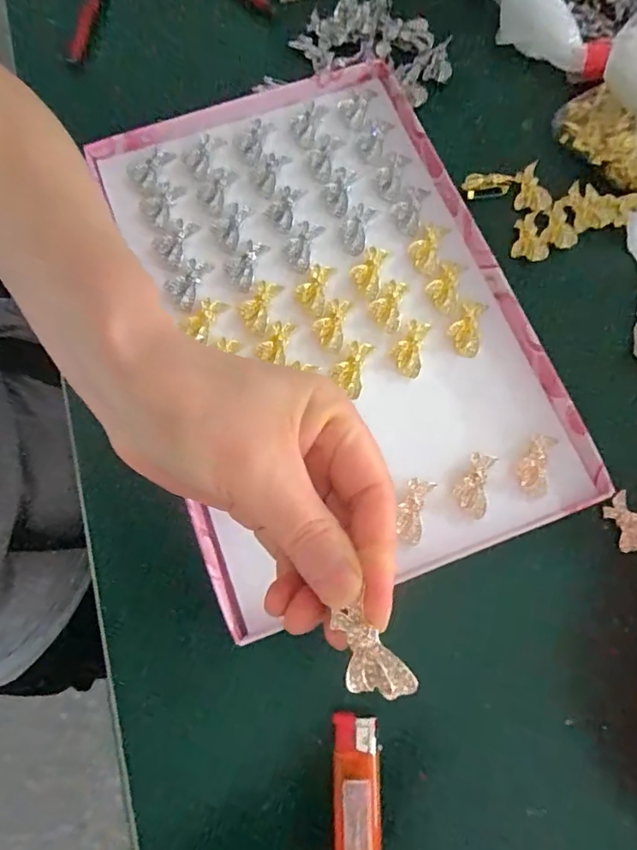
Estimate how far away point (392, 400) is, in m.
0.284
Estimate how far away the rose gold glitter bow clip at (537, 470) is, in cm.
26.6
